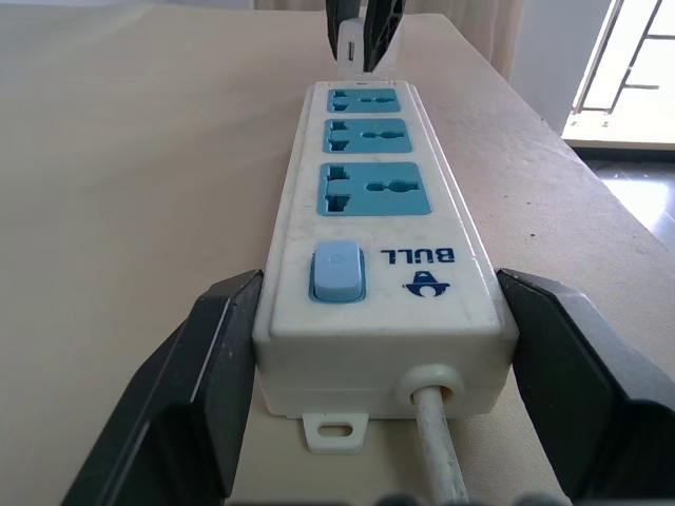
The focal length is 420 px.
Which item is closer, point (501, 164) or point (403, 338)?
point (403, 338)

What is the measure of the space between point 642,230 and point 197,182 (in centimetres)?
19.5

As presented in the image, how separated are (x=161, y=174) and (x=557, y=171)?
0.197m

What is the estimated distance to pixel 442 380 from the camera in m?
0.089

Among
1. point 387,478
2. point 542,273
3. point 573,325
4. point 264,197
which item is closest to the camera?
point 573,325

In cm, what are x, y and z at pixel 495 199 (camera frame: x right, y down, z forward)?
(7.2, -2.5, 18.9)

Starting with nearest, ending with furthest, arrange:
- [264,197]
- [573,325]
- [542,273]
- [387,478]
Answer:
[573,325] → [387,478] → [542,273] → [264,197]

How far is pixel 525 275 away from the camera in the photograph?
0.092 meters

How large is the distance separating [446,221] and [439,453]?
5.8 centimetres

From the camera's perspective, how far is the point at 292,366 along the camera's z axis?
0.295 ft

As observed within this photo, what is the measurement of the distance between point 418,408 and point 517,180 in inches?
5.92

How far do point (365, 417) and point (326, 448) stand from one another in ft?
0.038

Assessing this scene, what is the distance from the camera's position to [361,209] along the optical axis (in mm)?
118

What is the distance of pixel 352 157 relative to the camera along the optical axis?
0.476ft

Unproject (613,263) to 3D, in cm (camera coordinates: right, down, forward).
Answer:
(10.4, 0.3, 15.5)

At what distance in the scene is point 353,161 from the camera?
142mm

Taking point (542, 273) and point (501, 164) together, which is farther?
point (501, 164)

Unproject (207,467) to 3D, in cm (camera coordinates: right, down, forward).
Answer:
(-2.1, 3.4, 6.6)

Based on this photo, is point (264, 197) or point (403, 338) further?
point (264, 197)

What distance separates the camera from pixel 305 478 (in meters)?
0.093

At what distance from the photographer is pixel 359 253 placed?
98 mm

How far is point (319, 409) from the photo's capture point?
0.100 m

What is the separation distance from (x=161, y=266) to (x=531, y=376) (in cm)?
12.2
